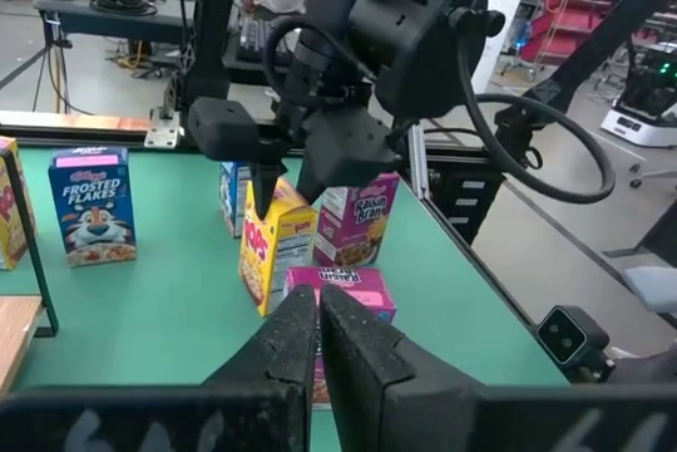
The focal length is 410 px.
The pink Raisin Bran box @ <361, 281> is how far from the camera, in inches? The pink Raisin Bran box @ <361, 281> is at a depth of 11.4 inches.
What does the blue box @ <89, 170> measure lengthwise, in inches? Taking its longest dimension, the blue box @ <89, 170> measures about 4.9 inches.
